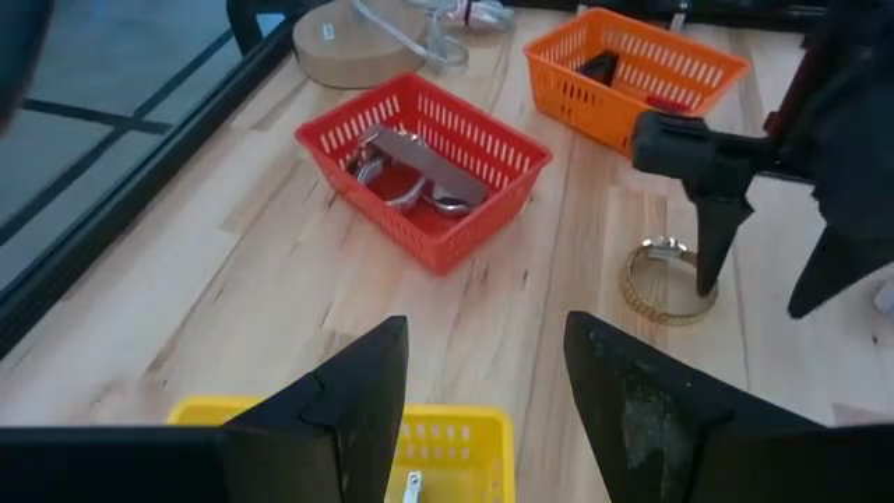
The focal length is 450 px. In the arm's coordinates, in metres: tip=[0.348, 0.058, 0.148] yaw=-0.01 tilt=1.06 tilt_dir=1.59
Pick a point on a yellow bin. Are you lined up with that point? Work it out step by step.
Yellow bin: pixel (454, 440)
Spot straight below the gripper: (487, 472)
Error right in the picture ≈ -0.014 m
Error up in the picture ≈ 0.018 m
Picture right, in the arm's axes = (cos(yaw), sin(yaw)) = (cos(-0.01), sin(-0.01)) = (1.000, -0.010)
Picture up, in the arm's axes = (-sin(yaw), cos(yaw)) = (0.010, 1.000)
Move = error right × picture right + error up × picture up = -0.014 × (1.000, -0.010) + 0.018 × (0.010, 1.000) = (-0.014, 0.018) m
Target = tip + move = (0.348, 0.058) + (-0.014, 0.018) = (0.334, 0.076) m
Length of the move = √((-0.014)² + 0.018²) = 0.023 m
Lined up (within 0.02 m)? 0.023 ≥ 0.02, so no
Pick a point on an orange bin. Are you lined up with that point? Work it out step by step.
Orange bin: pixel (672, 70)
Spot straight below the gripper: (487, 472)
Error right in the picture ≈ 0.183 m
Error up in the picture ≈ 0.330 m
Picture right, in the arm's axes = (cos(yaw), sin(yaw)) = (cos(-0.01), sin(-0.01)) = (1.000, -0.010)
Picture up, in the arm's axes = (-sin(yaw), cos(yaw)) = (0.010, 1.000)
Move = error right × picture right + error up × picture up = 0.183 × (1.000, -0.010) + 0.330 × (0.010, 1.000) = (0.186, 0.328) m
Target = tip + move = (0.348, 0.058) + (0.186, 0.328) = (0.534, 0.386) m
Length of the move = √(0.186² + 0.328²) = 0.377 m
Lined up (within 0.02 m)? 0.377 ≥ 0.02, so no
